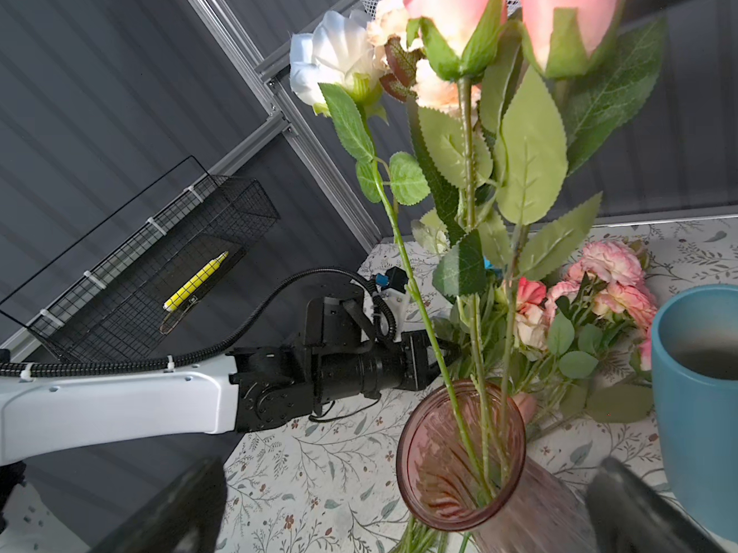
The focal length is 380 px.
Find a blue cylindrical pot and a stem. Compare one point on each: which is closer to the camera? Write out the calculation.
Blue cylindrical pot: at (734, 408), depth ≈ 21.2 cm
Stem: at (377, 179), depth ≈ 26.8 cm
Compare the depths: 21.2 < 26.8
Closer: blue cylindrical pot
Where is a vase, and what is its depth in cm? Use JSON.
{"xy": [534, 536], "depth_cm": 28.6}
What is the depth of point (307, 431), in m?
0.678
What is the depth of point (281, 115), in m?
0.894
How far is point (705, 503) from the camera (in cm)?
29.6
